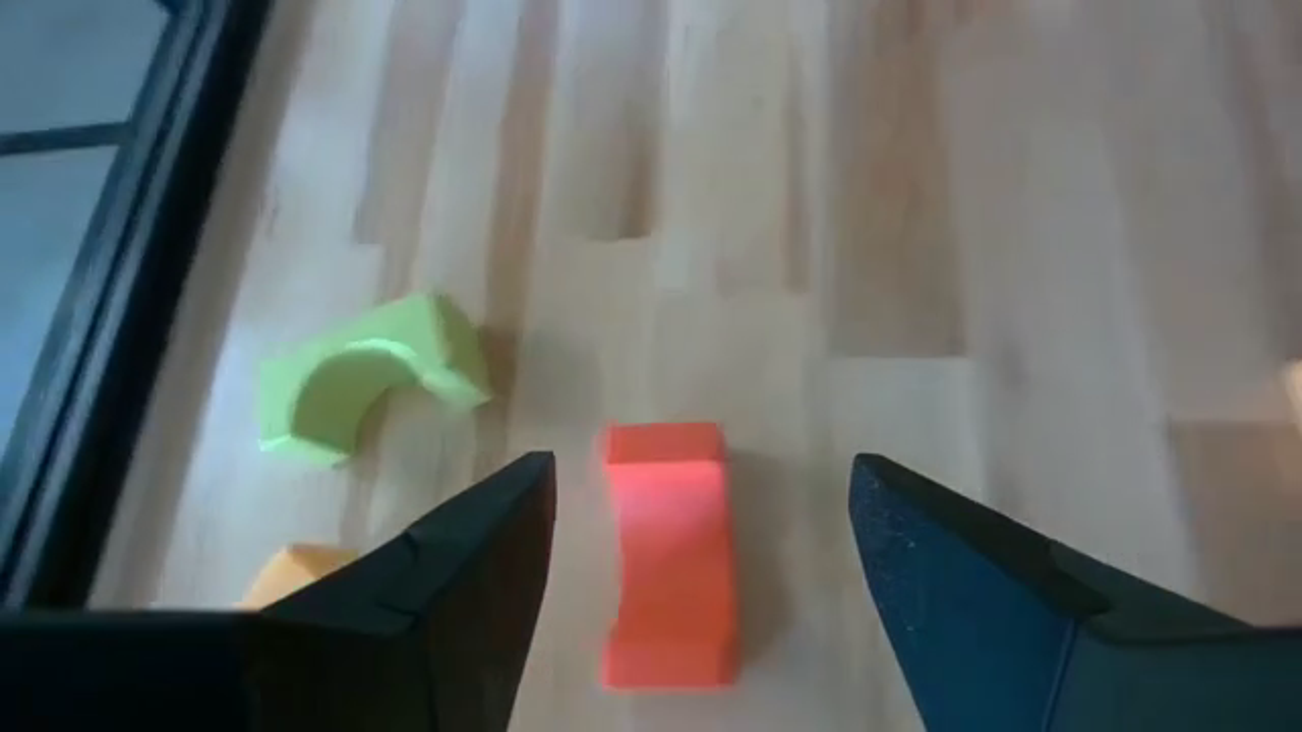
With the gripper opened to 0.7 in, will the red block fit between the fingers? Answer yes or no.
no
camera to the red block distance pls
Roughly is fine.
7 in
